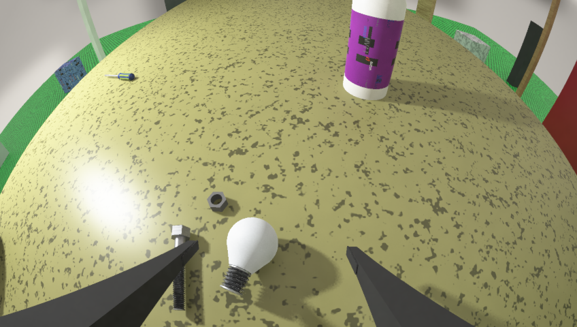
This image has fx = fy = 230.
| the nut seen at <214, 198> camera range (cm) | 16.2 |
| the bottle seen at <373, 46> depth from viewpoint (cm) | 19.3 |
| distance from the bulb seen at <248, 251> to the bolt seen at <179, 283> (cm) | 5.3 |
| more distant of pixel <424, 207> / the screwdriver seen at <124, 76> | screwdriver seen at <124, 76> |
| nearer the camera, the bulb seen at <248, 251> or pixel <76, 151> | bulb seen at <248, 251> |
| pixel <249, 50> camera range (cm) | 33.7 |
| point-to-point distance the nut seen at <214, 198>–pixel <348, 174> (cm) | 10.4 |
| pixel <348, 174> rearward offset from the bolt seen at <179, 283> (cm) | 6.1 |
